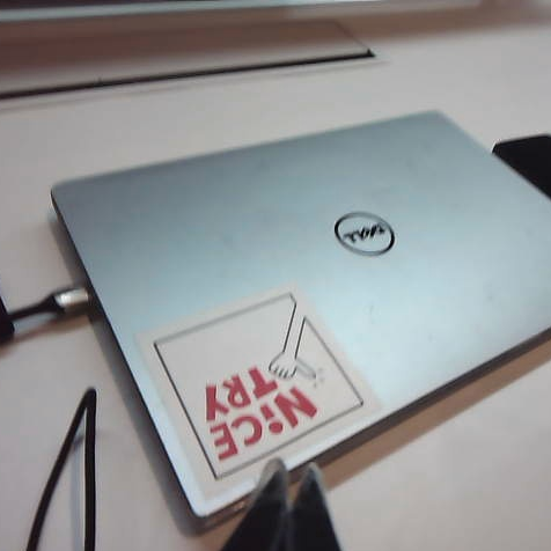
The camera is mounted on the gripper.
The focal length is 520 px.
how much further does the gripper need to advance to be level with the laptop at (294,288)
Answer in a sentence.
Along the gripper's pointing direction, the laptop at (294,288) lies ahead of the fingertips by 194 mm.
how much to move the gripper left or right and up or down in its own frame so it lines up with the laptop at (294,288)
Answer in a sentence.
The gripper should go 21 mm to the left and 70 mm down.
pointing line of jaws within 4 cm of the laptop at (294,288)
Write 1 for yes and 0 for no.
0
